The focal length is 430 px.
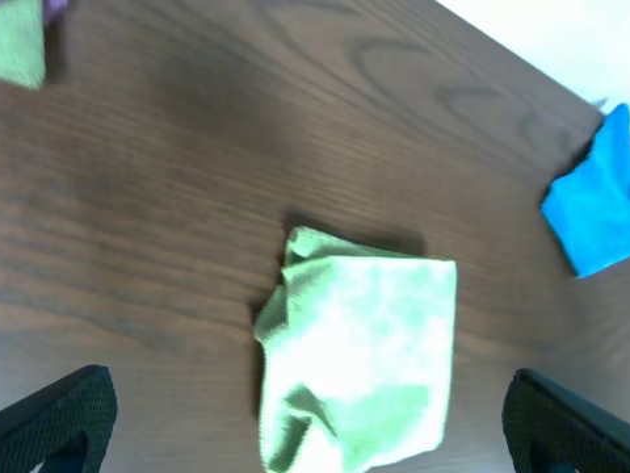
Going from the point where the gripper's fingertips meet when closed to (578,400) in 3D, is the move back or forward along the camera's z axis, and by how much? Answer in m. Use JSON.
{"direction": "back", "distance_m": 0.017}

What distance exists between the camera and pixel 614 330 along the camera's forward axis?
21.30 inches

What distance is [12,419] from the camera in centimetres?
6.6

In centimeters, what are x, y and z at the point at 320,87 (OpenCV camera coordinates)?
(0.4, -11.6, 33.2)

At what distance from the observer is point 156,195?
0.822ft

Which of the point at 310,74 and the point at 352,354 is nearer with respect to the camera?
the point at 352,354

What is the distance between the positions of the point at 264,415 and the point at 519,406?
17.5 cm

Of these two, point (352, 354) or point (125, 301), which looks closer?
point (125, 301)

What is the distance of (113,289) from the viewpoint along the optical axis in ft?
0.76

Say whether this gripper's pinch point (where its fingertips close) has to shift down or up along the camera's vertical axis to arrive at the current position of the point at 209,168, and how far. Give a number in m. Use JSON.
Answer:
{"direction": "up", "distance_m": 0.077}

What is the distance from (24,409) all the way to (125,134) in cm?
20.6

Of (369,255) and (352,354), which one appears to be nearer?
(352,354)

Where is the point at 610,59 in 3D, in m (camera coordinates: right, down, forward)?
(0.376, -0.224, 0.545)

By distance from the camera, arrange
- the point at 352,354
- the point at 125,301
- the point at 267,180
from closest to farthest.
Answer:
the point at 125,301
the point at 352,354
the point at 267,180

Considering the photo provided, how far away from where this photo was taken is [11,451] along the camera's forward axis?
0.06m

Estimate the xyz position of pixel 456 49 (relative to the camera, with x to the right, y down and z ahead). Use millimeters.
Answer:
(144, -192, 438)

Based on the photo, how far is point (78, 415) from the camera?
0.08m

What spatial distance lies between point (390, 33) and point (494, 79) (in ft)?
0.50

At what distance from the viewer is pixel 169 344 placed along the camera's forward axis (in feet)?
0.80

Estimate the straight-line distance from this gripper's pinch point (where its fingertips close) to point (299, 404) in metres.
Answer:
0.17

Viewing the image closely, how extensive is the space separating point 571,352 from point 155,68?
500mm

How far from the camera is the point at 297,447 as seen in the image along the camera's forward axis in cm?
24.1

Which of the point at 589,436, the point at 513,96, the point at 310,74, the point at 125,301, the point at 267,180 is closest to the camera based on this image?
the point at 589,436

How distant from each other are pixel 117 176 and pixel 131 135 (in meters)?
0.03

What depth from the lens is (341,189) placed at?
1.081ft

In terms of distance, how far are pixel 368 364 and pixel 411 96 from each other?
243mm

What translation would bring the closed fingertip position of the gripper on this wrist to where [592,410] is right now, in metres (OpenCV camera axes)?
(0.051, -0.004, -0.021)
